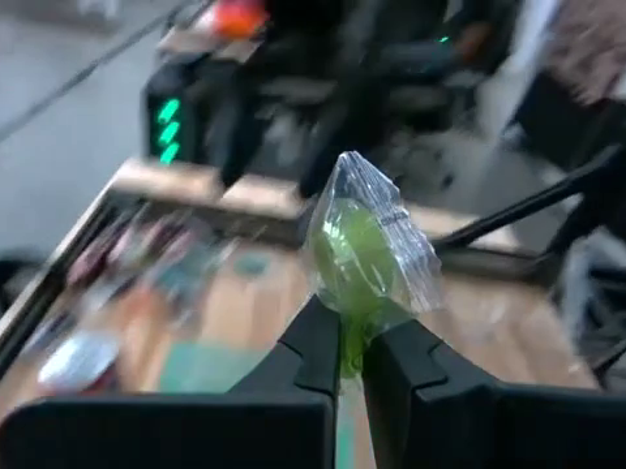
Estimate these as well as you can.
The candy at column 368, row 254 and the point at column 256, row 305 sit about 0.511 meters from each other.
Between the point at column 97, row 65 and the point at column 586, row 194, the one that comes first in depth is the point at column 586, row 194.
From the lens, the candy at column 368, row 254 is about 0.087 meters away.
